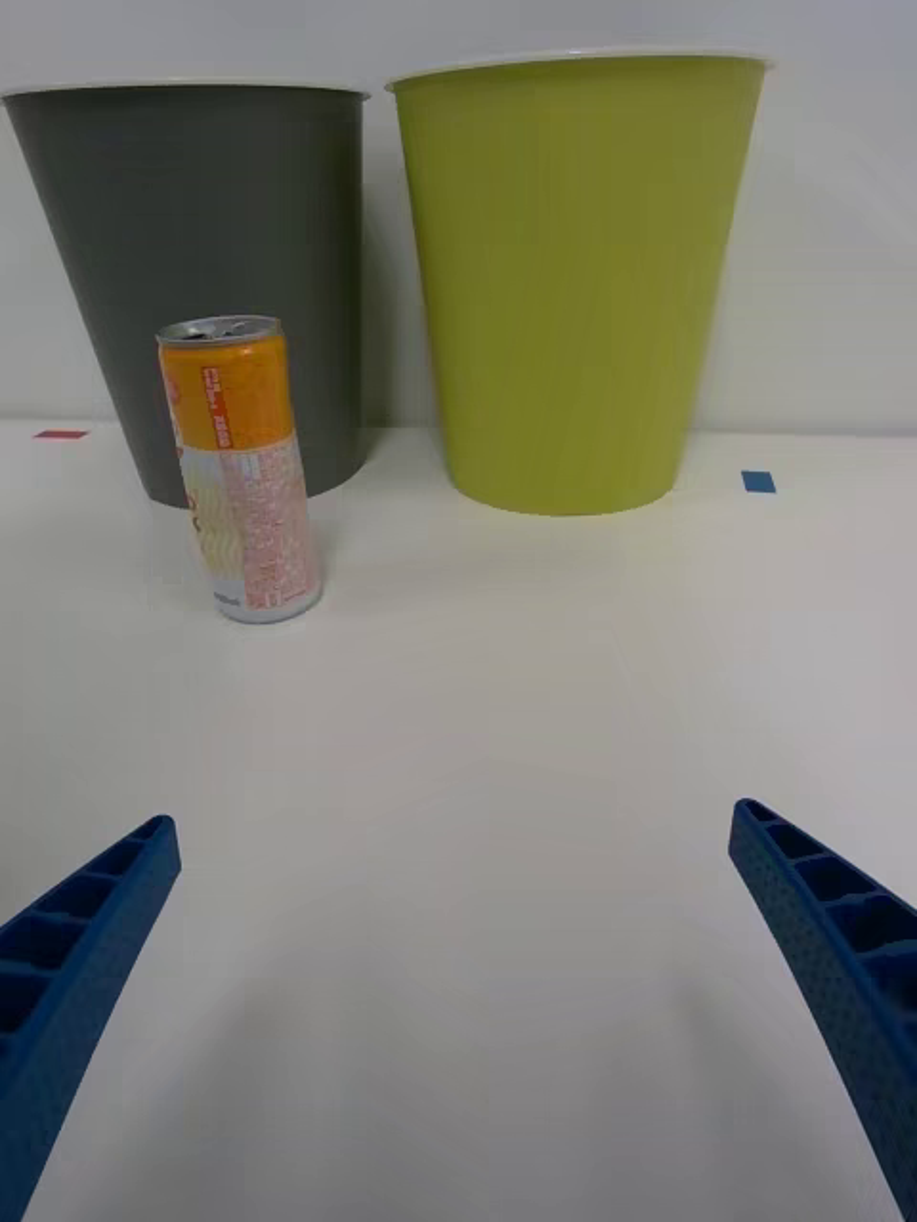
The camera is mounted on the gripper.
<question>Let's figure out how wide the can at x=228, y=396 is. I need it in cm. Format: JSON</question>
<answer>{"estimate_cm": 5.2}</answer>
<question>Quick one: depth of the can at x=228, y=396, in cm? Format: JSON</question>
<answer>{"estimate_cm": 30.4}</answer>
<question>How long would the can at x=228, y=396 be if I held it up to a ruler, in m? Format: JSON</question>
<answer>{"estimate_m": 0.139}</answer>
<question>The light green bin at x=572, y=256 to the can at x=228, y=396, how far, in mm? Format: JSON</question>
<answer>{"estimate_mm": 193}</answer>
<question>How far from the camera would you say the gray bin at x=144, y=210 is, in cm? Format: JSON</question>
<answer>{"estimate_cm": 38.5}</answer>
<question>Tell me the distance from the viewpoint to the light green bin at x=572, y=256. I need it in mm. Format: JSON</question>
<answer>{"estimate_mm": 379}</answer>
